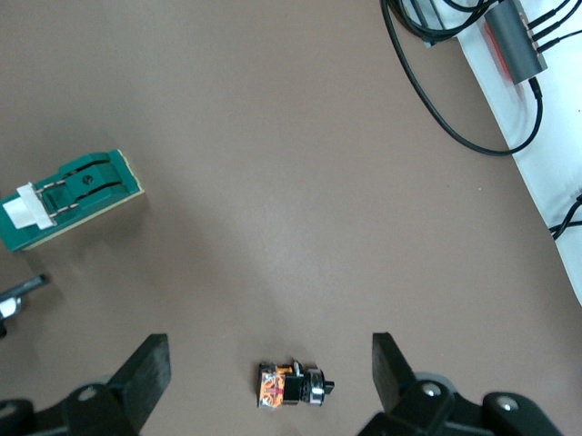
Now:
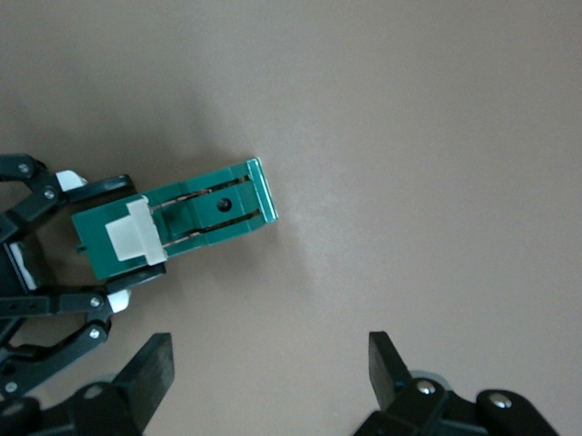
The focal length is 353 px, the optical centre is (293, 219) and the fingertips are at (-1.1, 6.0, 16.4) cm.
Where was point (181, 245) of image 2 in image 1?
[66, 214]
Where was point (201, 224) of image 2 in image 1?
[74, 196]
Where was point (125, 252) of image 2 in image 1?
[21, 222]
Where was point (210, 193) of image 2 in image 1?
[76, 173]
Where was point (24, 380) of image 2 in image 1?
out of view
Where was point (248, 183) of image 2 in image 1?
[107, 163]
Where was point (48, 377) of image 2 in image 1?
out of view
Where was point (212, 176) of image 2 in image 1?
[75, 161]
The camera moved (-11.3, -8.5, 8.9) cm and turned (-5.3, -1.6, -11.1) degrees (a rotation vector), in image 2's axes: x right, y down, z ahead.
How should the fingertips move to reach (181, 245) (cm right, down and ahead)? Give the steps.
Same point in image 1: (66, 214)
Lens distortion: small
With the camera's turn undone = (66, 214) rotated by (5.3, 1.6, 11.1) degrees = (85, 139)
Shift in y = 139 - 245 = -106 px
Pixels from centre = 139 - 219 = -80 px
Depth = (focal length · move down - pixels from centre · move ahead) / shift = (353 · (-8.5) - (-80) · 8.9) / (-106) = (-3000.5 - (-712)) / (-106) = -2288.5 / (-106) = 21.6 cm
Right of the camera = (x - centre x) · depth / focal length = (181 - 293) · 21.6 / 353 = -6.9 cm
Down from the camera = (y - centre y) · depth / focal length = (245 - 219) · 21.6 / 353 = 1.6 cm
From the fingertips = (right, down, depth) - fingertips = (-6.9, 1.6, 21.6) - (-1.1, 6.0, 16.4) = (-5.8, -4.4, 5.2) cm
Between the fingers? no
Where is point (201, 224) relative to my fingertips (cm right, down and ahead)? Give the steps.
Same point in image 1: (74, 196)
Lens distortion: small
With the camera's turn undone = (74, 196) rotated by (5.3, 1.6, 11.1) degrees = (96, 123)
Shift in x = 96 - 201 = -105 px
Pixels from centre = 96 - 293 = -197 px
Depth = (focal length · move right - pixels from centre · move ahead) / shift = (353 · (-11.3) - (-197) · 8.9) / (-105) = (-3988.9 - (-1753.3)) / (-105) = -2235.6 / (-105) = 21.3 cm
Right of the camera = (x - centre x) · depth / focal length = (201 - 293) · 21.3 / 353 = -5.6 cm
Down from the camera = (y - centre y) · depth / focal length = (224 - 219) · 21.3 / 353 = 0.3 cm
From the fingertips = (right, down, depth) - fingertips = (-5.6, 0.3, 21.3) - (-1.1, 6.0, 16.4) = (-4.5, -5.7, 4.9) cm
Between the fingers? no
